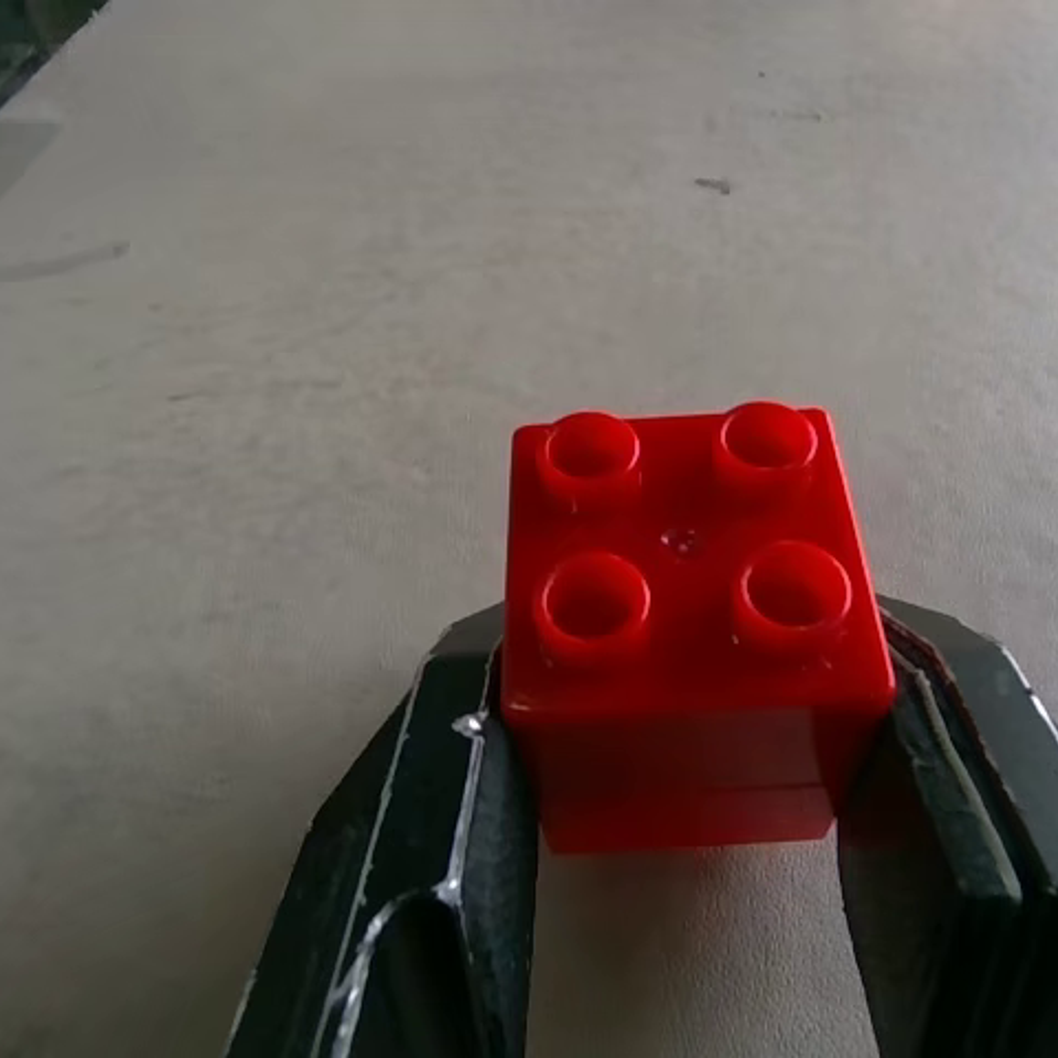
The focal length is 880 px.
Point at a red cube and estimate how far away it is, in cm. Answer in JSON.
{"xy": [691, 629], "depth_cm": 7.2}
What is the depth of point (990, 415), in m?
0.137
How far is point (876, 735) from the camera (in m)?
0.072
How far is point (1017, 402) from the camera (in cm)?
13.9
